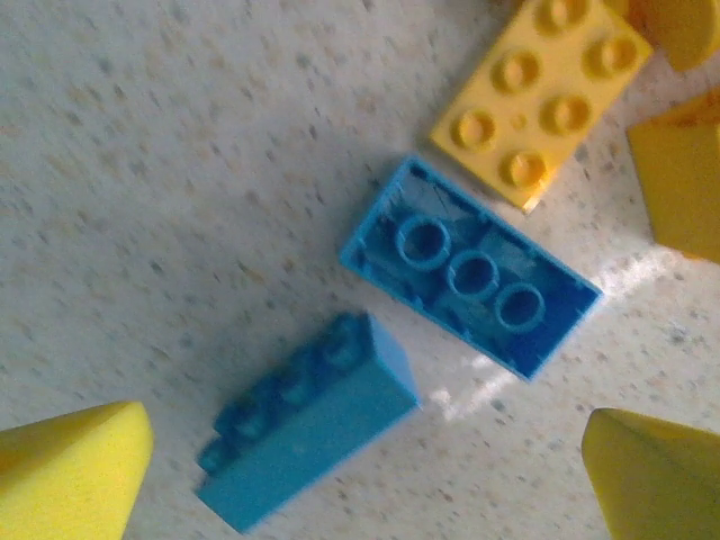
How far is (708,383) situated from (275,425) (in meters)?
0.15

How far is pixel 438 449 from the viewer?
15.4 cm

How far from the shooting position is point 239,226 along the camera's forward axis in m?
0.13

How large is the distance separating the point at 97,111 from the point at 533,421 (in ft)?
0.55

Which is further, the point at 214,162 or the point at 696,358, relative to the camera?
the point at 696,358

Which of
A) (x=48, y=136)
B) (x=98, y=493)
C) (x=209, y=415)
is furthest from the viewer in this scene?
(x=209, y=415)

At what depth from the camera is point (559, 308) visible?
0.383ft

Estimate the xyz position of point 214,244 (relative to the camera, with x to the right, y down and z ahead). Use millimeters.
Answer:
(-43, -7, 129)

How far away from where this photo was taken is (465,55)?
4.66 inches

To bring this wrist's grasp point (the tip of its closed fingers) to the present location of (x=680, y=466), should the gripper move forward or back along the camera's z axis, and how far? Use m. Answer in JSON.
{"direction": "back", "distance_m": 0.027}

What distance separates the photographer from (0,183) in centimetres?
12.2

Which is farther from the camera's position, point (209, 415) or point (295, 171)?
point (209, 415)

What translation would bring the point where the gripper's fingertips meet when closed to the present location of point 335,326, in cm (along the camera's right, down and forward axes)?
(-0.9, -1.7, 4.0)

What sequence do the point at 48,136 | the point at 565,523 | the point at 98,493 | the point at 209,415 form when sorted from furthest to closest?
the point at 565,523 > the point at 209,415 > the point at 48,136 > the point at 98,493

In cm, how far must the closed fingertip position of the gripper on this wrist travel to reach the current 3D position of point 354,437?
2.2

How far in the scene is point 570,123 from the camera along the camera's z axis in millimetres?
105

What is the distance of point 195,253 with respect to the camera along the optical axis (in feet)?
0.43

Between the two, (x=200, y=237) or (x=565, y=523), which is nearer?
(x=200, y=237)

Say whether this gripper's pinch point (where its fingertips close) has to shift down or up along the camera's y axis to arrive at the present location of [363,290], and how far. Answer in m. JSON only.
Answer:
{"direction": "up", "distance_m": 0.028}

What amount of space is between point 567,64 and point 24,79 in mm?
138

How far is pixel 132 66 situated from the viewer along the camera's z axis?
0.12 m

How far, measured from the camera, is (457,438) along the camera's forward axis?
153mm

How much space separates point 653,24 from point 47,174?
161 millimetres

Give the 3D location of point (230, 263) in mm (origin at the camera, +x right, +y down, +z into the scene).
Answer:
(-39, -2, 131)

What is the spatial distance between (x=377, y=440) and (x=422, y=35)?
127 millimetres

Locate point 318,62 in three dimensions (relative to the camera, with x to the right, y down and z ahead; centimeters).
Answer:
(-1.1, -5.6, 11.7)
